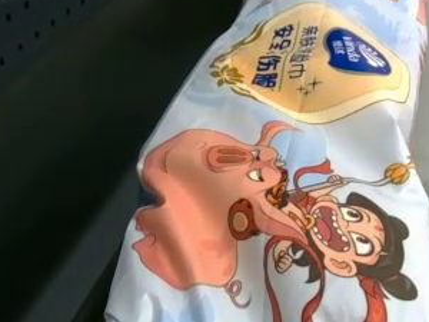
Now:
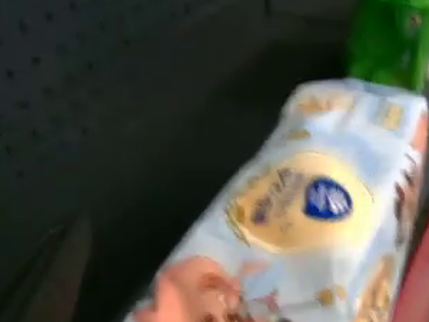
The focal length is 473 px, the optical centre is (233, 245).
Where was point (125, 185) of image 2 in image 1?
[27, 148]
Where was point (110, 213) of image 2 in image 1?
[14, 183]
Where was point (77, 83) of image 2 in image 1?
out of view
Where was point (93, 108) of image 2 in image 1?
out of view
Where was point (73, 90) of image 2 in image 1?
out of view
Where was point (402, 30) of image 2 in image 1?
out of view
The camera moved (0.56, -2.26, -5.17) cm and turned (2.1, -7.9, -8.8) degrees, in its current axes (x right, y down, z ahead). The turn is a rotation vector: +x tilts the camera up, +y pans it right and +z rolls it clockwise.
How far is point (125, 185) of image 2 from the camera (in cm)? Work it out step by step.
Same point in image 1: (27, 148)
Lens distortion: small
With the camera's turn undone = (27, 148) rotated by (-2.1, 7.9, 8.8) degrees = (116, 146)
Shift in y = 146 - 185 = -39 px
Pixels from centre = 146 - 245 = -99 px
Depth = (focal length × move down - pixels from centre × move ahead) / shift = (473 × (-2.26) - (-99) × (-5.17)) / (-39) = (-1068.98 - 511.83) / (-39) = -1580.81 / (-39) = 40.5 cm
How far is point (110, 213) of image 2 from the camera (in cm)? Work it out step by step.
Same point in image 1: (14, 183)
Lens distortion: small
With the camera's turn undone = (14, 183) rotated by (-2.1, 7.9, 8.8) degrees = (99, 177)
Shift in y = 177 - 213 = -36 px
Pixels from centre = 177 - 245 = -68 px
Depth = (focal length × move down - pixels from centre × move ahead) / shift = (473 × (-2.26) - (-68) × (-5.17)) / (-36) = (-1068.98 - 351.56) / (-36) = -1420.54 / (-36) = 39.5 cm
